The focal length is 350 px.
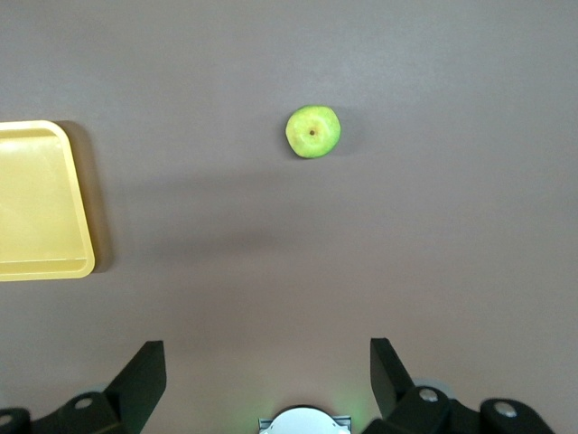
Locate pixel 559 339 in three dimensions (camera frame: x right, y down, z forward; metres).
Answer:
(0.493, 0.222, 0.636)

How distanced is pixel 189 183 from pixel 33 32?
317mm

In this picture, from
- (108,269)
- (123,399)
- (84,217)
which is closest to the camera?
(123,399)

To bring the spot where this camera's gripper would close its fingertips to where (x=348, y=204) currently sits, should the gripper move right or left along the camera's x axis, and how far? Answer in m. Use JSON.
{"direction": "right", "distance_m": 0.105}

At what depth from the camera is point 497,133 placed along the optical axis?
541 millimetres

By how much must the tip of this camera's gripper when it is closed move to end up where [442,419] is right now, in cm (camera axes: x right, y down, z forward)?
(5.2, -0.5, -7.0)

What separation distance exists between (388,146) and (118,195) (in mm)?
454

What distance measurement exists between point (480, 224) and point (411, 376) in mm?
319

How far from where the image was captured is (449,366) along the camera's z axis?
66.0 cm

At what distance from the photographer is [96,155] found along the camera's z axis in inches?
22.47

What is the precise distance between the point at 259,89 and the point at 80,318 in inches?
21.17

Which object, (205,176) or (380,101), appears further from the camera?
(205,176)

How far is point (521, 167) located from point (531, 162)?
0.016m

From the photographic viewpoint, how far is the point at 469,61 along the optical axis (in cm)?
51.4

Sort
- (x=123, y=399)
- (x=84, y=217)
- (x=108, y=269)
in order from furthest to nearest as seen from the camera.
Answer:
1. (x=108, y=269)
2. (x=84, y=217)
3. (x=123, y=399)

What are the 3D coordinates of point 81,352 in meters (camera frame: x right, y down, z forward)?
(-0.410, 0.262, 0.678)

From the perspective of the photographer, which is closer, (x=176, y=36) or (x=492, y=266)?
(x=176, y=36)

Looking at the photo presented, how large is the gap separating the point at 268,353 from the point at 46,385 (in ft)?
1.520

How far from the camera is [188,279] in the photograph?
62.7cm

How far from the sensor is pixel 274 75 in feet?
1.737

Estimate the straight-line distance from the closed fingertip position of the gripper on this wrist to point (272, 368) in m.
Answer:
0.560

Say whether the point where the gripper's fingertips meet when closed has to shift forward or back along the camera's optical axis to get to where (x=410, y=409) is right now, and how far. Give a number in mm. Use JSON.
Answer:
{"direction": "back", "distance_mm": 65}

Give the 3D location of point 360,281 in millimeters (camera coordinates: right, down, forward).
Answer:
(123, 111, 617)

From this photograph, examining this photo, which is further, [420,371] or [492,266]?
[420,371]

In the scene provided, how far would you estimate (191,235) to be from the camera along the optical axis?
1.982ft

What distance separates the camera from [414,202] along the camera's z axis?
575 mm

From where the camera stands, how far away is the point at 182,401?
2.309 feet
